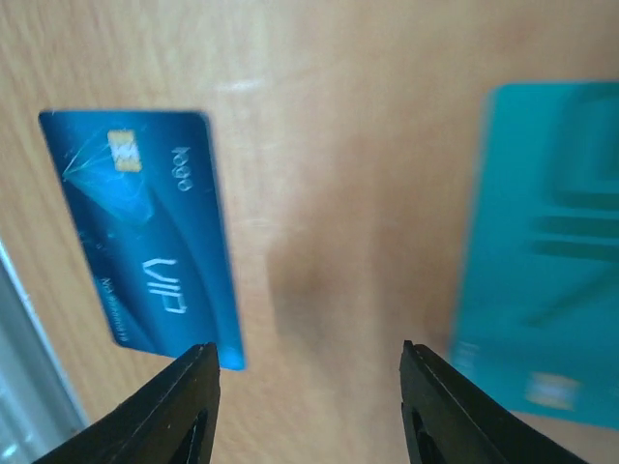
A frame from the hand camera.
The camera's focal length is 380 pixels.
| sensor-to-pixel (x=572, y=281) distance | 8.6 centimeters. |
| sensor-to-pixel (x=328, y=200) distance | 9.4 centimeters. |
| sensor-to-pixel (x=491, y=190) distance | 8.2 centimeters. |
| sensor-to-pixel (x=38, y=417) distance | 18.7 centimeters. |
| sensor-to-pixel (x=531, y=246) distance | 8.5 centimeters. |
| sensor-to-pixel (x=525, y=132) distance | 7.6 centimeters. |
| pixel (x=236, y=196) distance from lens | 10.1 centimeters. |
